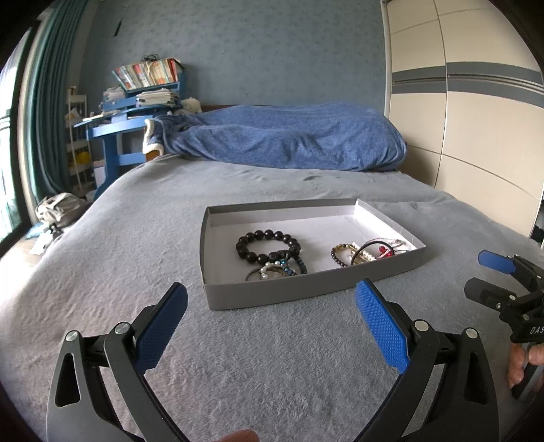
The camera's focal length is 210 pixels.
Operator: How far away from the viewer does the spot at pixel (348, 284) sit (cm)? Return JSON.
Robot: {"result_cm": 21.5}
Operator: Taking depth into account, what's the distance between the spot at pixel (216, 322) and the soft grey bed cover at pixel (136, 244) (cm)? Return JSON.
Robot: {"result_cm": 19.6}
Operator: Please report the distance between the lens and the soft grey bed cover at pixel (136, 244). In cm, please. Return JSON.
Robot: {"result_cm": 27.3}
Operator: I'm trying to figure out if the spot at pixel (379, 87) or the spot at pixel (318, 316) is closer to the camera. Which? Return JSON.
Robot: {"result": "spot at pixel (318, 316)"}
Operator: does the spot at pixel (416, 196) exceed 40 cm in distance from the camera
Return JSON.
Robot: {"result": true}
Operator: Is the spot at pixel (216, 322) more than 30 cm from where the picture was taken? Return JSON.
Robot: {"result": false}
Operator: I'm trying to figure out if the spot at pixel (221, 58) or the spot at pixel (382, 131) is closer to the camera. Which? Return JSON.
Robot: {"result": "spot at pixel (382, 131)"}
